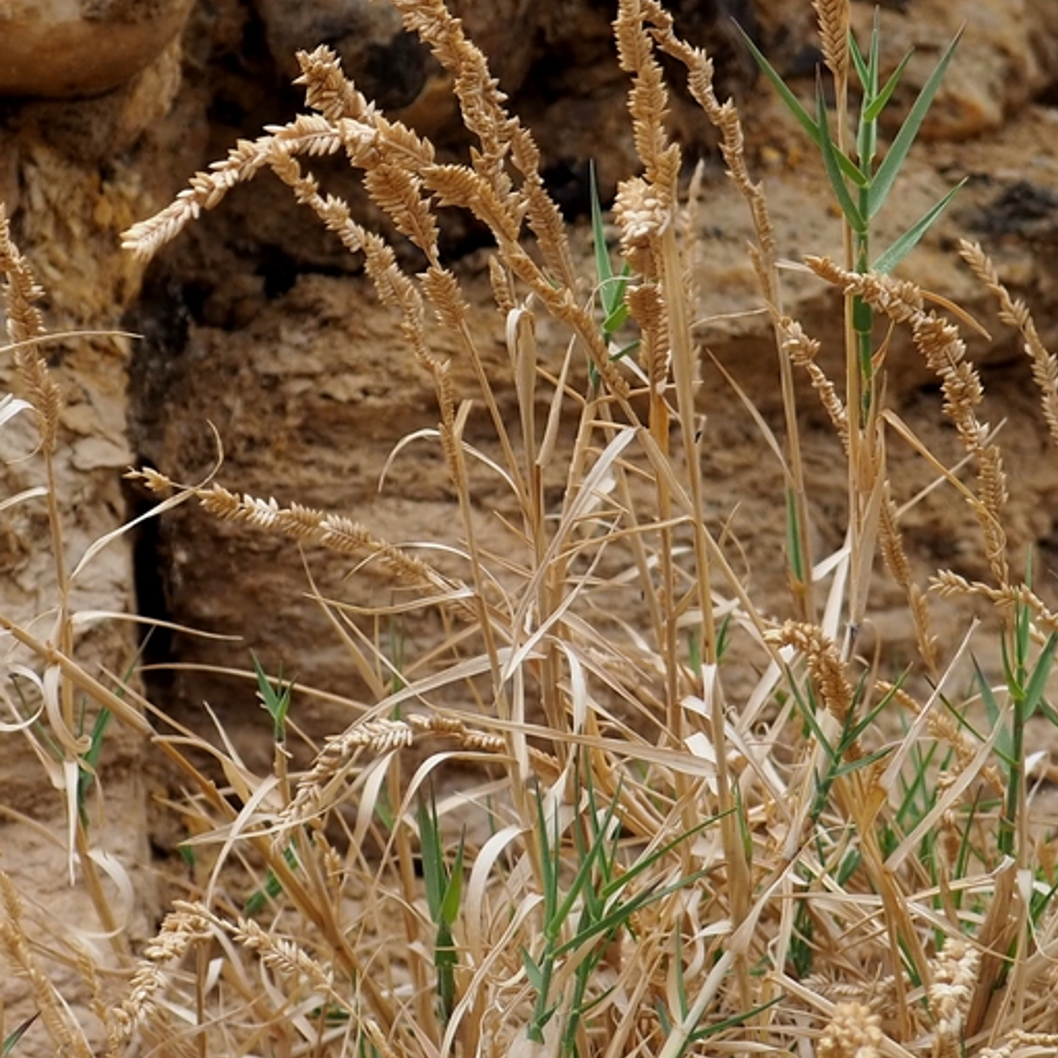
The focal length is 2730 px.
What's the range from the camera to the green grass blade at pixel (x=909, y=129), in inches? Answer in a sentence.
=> The camera is separated from the green grass blade at pixel (x=909, y=129) by 28.8 inches.
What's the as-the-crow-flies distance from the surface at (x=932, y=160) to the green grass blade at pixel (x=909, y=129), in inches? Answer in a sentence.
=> In the real scene, the surface at (x=932, y=160) and the green grass blade at pixel (x=909, y=129) are separated by 18.0 inches, point to point.
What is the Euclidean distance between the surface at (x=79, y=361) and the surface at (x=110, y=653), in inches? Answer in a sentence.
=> The direct distance between the surface at (x=79, y=361) and the surface at (x=110, y=653) works out to 4.4 inches.
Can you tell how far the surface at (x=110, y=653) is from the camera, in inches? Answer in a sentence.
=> Seen from the camera, the surface at (x=110, y=653) lies at a depth of 37.8 inches.
